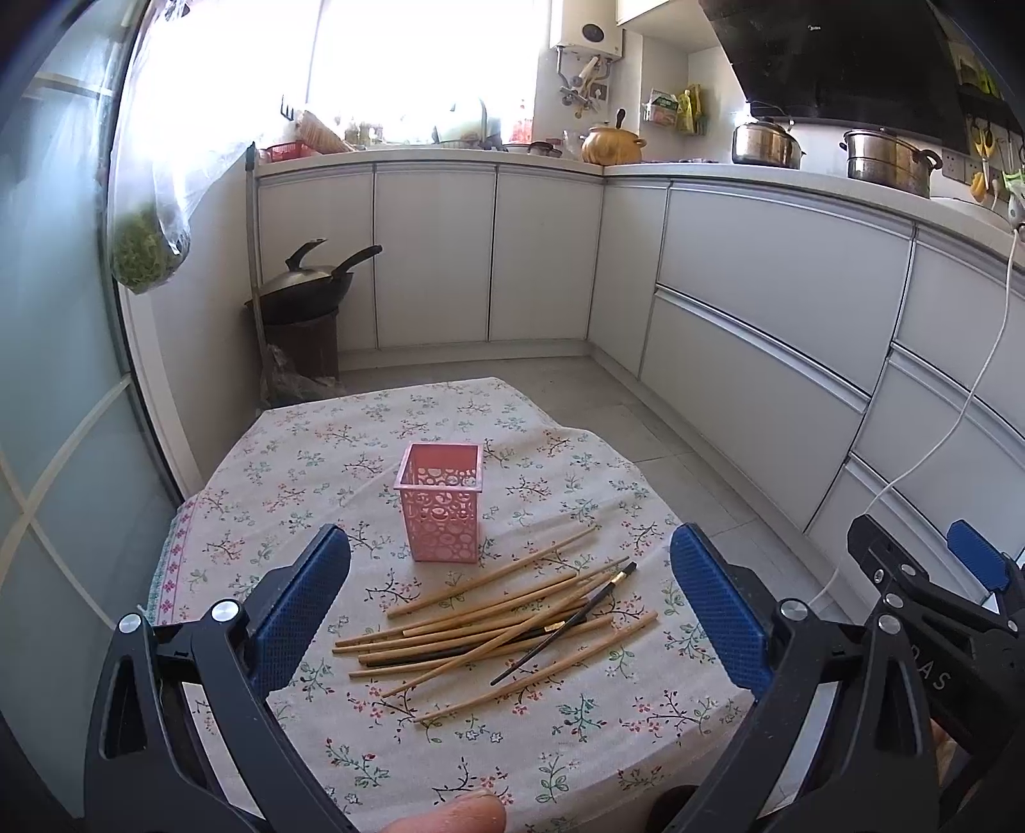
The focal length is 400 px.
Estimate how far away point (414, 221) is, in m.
1.140
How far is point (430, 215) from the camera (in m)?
1.145
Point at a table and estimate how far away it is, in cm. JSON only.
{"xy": [564, 757], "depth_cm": 21.1}
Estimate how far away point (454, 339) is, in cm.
141.0
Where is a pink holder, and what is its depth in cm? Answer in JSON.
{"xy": [441, 503], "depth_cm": 34.0}
